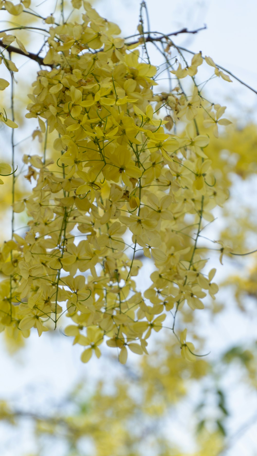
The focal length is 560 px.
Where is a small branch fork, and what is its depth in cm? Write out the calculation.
Position in the image: (165, 36)
Edge pixels: (126, 43), (206, 28)
Size in pixels = √((206 − 126)² + (43 − 28)²) = 81 px
Physical size ≈ 11.0 cm
Distance = focal length × physical size / size in pixels = 560 × 11.0 / 81 = 76.0 cm
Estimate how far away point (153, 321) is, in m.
0.683
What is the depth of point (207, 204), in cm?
74.6
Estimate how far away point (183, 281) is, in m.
0.682
